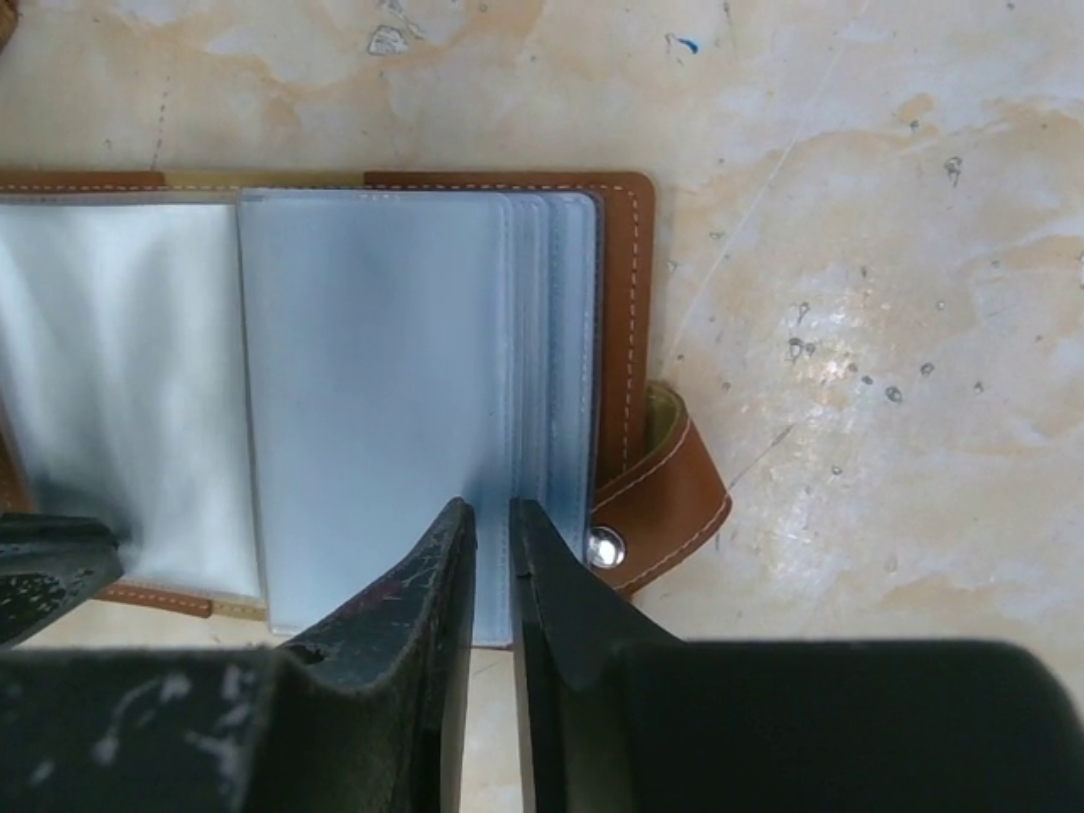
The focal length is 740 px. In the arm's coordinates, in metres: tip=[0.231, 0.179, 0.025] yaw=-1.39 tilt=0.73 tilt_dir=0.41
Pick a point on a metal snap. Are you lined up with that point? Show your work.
Metal snap: at (607, 546)
Spot straight below the gripper: (506, 495)
Error right in the image ≈ 0.022 m
Error up in the image ≈ -0.008 m
Image right, in the arm's axes = (cos(yaw), sin(yaw)) = (cos(-1.39), sin(-1.39)) = (0.180, -0.984)
Image up, in the arm's axes = (-sin(yaw), cos(yaw)) = (0.984, 0.180)
Move = error right × image right + error up × image up = 0.022 × (0.180, -0.984) + (-0.008) × (0.984, 0.180) = (-0.004, -0.023) m
Target = tip + move = (0.231, 0.179) + (-0.004, -0.023) = (0.227, 0.156) m
Distance to move = √((-0.004)² + (-0.023)²) = 0.023 m
Lined up (within 0.02 m)? 0.023 ≥ 0.02, so no
